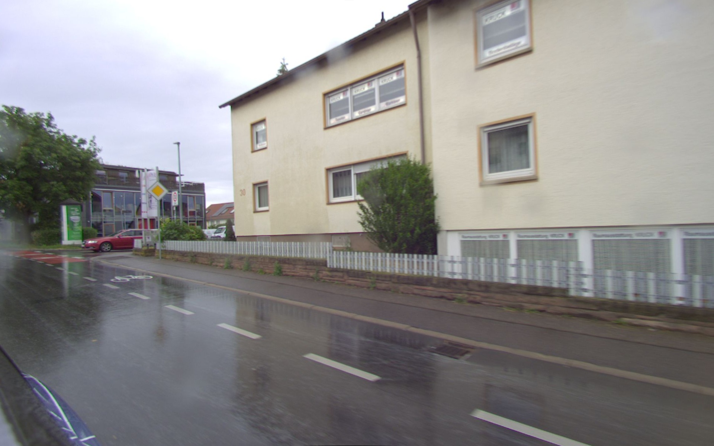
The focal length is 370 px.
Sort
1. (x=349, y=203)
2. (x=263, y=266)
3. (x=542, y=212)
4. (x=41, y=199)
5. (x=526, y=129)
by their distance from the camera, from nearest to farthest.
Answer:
1. (x=542, y=212)
2. (x=526, y=129)
3. (x=263, y=266)
4. (x=349, y=203)
5. (x=41, y=199)

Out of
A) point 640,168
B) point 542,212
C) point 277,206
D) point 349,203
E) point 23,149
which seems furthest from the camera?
point 23,149

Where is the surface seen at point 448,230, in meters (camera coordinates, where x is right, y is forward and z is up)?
(2.55, 9.75, -0.21)

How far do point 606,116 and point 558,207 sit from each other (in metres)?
1.92

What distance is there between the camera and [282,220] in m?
16.1

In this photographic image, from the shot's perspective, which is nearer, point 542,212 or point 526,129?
point 542,212

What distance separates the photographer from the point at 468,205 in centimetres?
930

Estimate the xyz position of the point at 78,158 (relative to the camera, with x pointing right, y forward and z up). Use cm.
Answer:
(-2178, 2963, 487)

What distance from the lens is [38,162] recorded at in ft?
88.6

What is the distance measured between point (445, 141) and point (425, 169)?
870 millimetres

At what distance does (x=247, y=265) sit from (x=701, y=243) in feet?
33.5

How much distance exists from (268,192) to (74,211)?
799 inches

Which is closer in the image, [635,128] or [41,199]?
[635,128]

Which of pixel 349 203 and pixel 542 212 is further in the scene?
pixel 349 203

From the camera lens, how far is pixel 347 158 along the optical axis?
1338cm

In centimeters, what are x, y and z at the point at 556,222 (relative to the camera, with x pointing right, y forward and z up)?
(439, 794, -2)

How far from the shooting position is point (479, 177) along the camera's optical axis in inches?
357

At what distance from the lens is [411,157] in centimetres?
1151

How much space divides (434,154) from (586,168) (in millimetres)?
3550

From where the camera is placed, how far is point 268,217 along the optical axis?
660 inches

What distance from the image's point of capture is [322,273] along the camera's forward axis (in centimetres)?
879

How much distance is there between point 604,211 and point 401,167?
16.4ft

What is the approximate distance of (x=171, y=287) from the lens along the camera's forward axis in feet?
49.6
